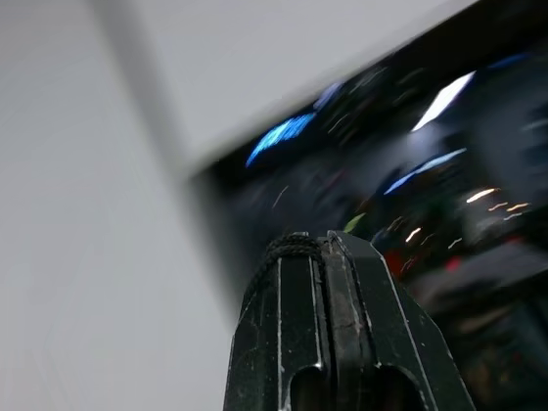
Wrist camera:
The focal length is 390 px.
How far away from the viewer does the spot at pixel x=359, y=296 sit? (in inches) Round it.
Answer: Roughly 3 in.
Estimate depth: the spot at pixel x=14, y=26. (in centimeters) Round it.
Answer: Roughly 78 cm.
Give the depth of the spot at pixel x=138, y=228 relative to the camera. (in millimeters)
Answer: Roughly 796 mm.
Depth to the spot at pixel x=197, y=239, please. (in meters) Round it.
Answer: Roughly 0.80 m.
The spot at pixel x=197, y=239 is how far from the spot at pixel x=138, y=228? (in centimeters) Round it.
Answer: Roughly 12 cm.
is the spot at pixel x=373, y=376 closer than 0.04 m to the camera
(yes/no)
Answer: No.
